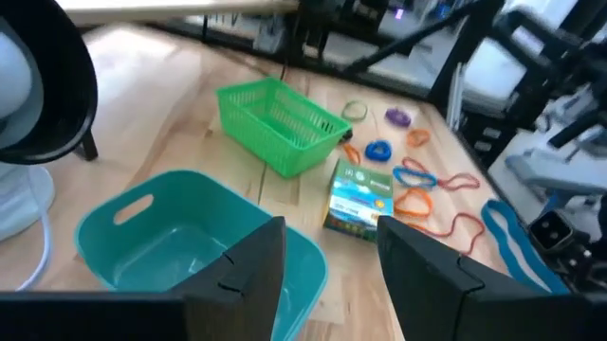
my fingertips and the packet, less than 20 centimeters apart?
No

